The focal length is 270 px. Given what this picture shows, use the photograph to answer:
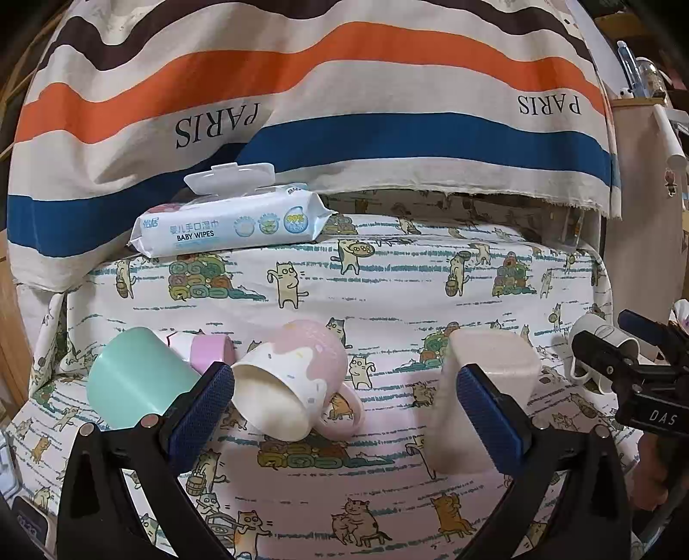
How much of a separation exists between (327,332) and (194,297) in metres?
0.154

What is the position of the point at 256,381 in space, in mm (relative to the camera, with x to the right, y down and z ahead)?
(-75, 82, 211)

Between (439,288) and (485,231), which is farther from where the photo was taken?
(485,231)

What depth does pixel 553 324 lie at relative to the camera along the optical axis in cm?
36.0

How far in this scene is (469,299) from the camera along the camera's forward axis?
1.035 feet

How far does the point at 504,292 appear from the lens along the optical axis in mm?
325

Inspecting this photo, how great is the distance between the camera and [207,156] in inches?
10.58

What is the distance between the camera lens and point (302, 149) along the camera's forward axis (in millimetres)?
298

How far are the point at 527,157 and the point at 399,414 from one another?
1.383 feet

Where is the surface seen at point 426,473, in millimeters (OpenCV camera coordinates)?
(67, 148, 165)

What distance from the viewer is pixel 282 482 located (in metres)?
0.158

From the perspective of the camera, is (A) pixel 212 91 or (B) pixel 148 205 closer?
(A) pixel 212 91

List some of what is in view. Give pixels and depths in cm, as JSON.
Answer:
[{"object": "small pink-capped container", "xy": [202, 346], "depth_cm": 23.3}, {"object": "mint cup", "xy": [133, 383], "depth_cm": 12.8}, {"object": "cat-print cloth", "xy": [387, 284], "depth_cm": 29.0}, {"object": "beige square cup", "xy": [450, 424], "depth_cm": 15.5}]

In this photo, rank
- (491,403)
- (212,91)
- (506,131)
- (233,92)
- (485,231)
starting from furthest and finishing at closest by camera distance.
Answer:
(485,231) → (506,131) → (233,92) → (212,91) → (491,403)

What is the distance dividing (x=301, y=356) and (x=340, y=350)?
2.00 inches

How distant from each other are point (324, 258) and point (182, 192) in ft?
0.669

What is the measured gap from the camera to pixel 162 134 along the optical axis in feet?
0.624

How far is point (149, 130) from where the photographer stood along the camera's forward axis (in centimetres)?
17.4
